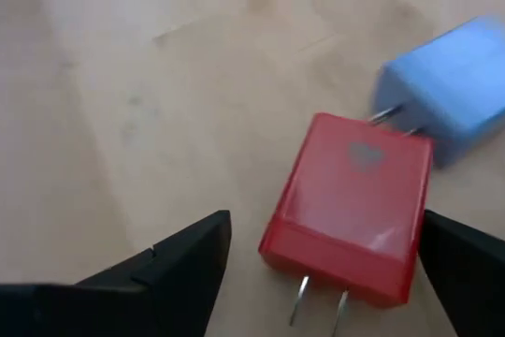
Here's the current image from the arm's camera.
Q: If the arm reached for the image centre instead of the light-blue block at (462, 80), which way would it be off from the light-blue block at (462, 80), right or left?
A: left
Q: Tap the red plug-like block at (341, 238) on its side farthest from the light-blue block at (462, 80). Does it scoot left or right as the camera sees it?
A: right
